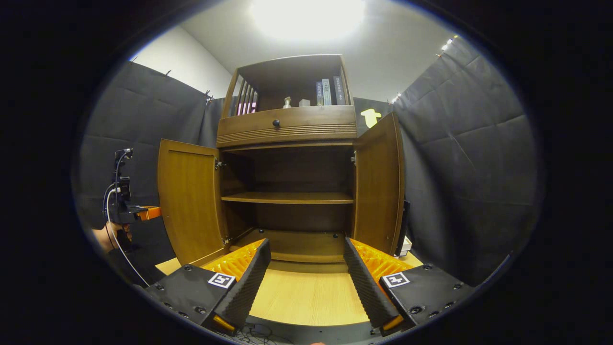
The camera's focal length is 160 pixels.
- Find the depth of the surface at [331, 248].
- 63.6 centimeters
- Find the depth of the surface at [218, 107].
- 108.5 centimeters
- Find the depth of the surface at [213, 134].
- 107.3 centimeters
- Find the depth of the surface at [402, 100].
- 106.2 centimeters
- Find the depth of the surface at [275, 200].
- 54.0 centimeters
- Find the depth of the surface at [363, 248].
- 11.8 centimeters
